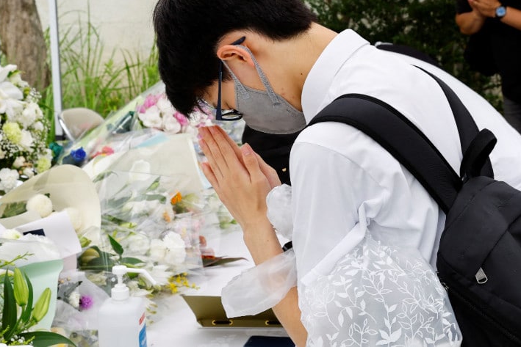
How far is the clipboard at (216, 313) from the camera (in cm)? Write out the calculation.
Opposite edges: (182, 296), (281, 326)
True span: about 22.8 cm
Span in pixels = sqrt((281 - 182)^2 + (326 - 296)^2) = 103 px
Focal length: about 730 px
Depth = focal length * true span / span in pixels = 730 * 22.8 / 103 = 161.6 cm
